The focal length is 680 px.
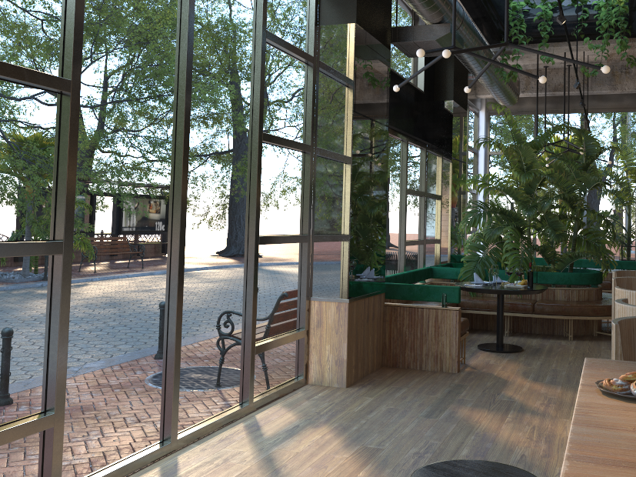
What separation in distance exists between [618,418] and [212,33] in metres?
4.01

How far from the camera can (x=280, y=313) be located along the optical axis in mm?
5912

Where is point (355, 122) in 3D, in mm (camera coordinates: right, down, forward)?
(341, -1053, 6151)

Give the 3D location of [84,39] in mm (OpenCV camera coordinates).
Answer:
(-1235, -1060, 3697)

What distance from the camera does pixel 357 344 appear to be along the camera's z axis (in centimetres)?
638

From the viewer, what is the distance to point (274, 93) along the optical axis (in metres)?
5.65

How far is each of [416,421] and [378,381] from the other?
4.27ft

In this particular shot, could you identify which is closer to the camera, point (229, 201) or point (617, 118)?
point (229, 201)

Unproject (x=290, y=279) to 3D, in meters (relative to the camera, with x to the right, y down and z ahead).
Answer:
(-0.23, 0.35, 6.06)

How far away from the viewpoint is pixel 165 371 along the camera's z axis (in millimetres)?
4495

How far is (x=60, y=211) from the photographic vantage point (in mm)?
3579

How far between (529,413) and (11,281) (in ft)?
12.6

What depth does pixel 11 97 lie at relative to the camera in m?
3.30

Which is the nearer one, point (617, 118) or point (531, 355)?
point (531, 355)

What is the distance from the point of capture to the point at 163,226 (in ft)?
14.4

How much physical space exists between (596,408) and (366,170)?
4.98 m

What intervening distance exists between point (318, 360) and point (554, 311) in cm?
385

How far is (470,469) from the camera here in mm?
2188

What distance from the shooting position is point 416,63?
9218 millimetres

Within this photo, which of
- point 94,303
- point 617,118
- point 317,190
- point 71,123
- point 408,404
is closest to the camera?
point 71,123

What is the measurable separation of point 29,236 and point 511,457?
3.10 meters

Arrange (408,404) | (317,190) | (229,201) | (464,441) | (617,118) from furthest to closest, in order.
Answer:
(617,118), (317,190), (408,404), (229,201), (464,441)
